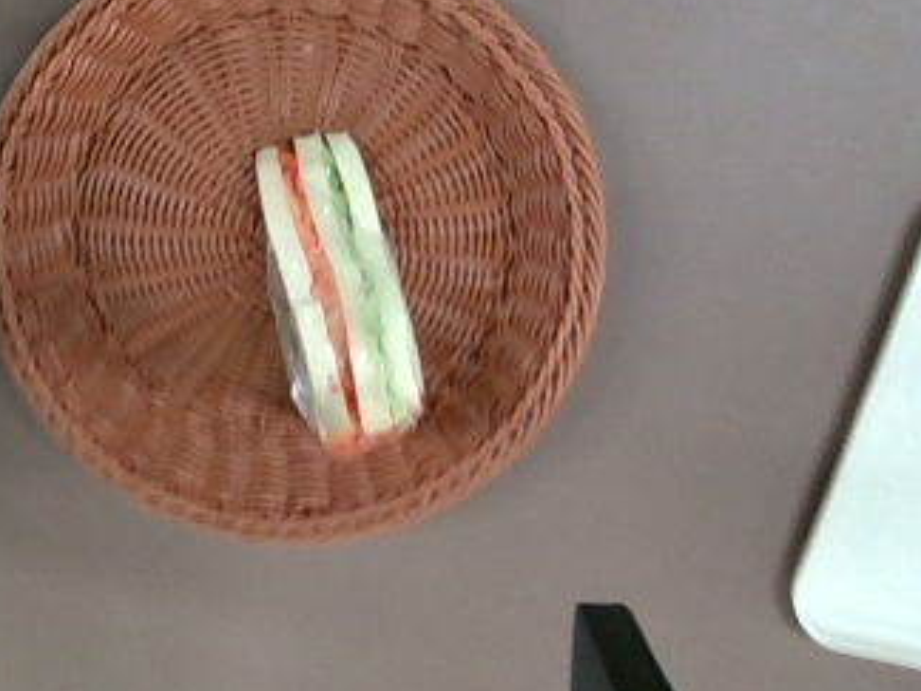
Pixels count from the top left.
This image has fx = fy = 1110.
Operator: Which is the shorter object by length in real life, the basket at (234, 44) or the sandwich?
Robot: sandwich
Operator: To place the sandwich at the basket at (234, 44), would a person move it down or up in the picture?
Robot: up
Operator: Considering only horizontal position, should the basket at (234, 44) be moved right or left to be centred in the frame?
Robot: right
